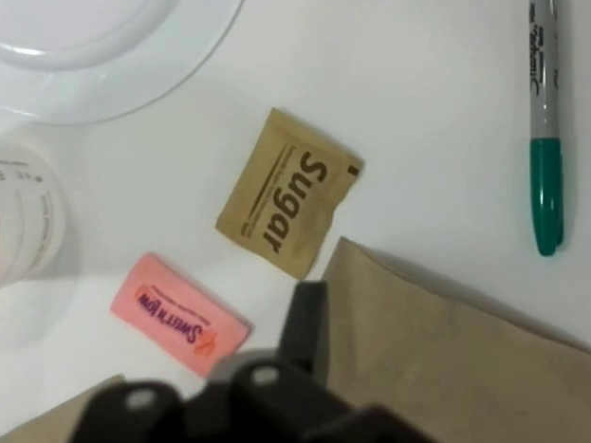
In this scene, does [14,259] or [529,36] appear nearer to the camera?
[529,36]

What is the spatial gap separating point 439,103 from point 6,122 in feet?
0.680

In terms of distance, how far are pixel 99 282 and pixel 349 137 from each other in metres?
0.142

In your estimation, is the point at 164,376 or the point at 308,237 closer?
the point at 308,237

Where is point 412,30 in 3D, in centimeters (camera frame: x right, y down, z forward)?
(5.2, -8.4, 30.4)

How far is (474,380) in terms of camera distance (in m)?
0.312

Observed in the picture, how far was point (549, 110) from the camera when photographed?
0.938 feet

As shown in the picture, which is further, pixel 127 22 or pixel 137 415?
pixel 127 22

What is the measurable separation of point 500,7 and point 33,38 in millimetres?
214

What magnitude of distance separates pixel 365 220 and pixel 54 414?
0.186m

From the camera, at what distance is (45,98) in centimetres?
34.6

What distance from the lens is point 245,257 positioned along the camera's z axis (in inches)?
13.17

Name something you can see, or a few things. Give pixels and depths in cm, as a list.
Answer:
- pen [544,91]: 28.6 cm

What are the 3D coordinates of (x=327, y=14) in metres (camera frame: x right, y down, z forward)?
(0.015, -0.092, 0.312)

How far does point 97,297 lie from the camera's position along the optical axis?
35.4 cm

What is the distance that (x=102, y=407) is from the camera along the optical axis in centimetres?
11.0

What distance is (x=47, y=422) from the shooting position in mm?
368

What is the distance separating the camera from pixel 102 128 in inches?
13.54
